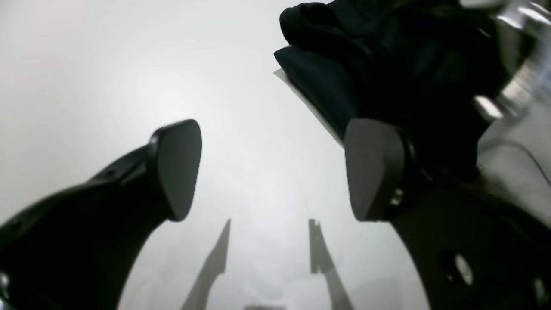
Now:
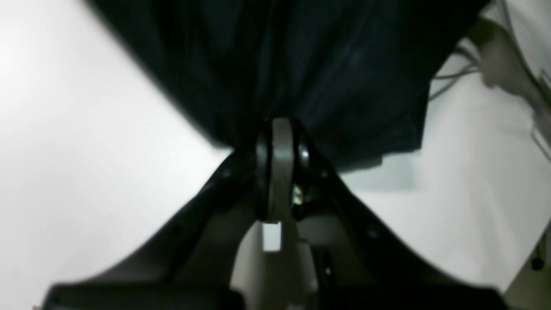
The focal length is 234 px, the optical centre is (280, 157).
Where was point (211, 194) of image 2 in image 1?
on the gripper
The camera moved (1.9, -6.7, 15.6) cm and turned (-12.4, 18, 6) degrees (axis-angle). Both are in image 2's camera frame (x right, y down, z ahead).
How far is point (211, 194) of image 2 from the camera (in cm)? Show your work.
Same point in image 1: it moves with the camera, so can't triangulate
Estimated depth ~ 7.2 cm
